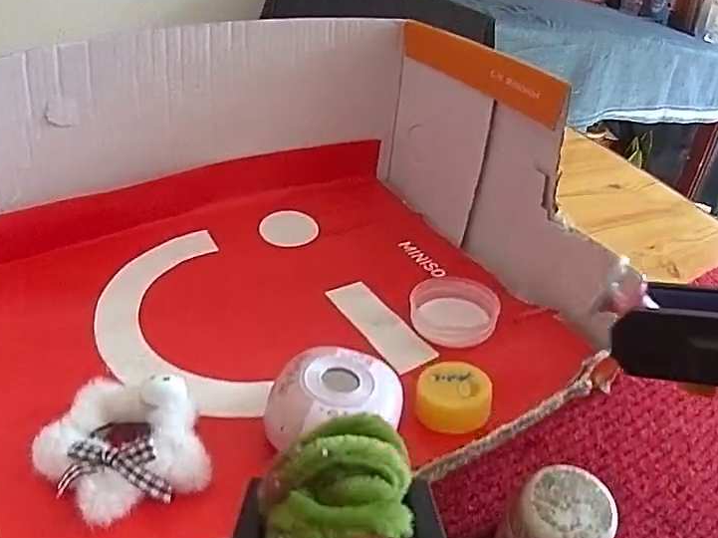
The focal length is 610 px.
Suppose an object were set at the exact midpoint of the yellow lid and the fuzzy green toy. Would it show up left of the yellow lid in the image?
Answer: Yes
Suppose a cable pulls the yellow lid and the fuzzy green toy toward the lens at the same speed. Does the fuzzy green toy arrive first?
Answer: Yes
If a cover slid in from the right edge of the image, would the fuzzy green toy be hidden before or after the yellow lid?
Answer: After
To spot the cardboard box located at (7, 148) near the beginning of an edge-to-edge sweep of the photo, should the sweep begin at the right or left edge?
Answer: Left
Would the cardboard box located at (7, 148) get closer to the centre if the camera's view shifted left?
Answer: Yes
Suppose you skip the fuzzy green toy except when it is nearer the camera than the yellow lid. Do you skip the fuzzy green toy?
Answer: No
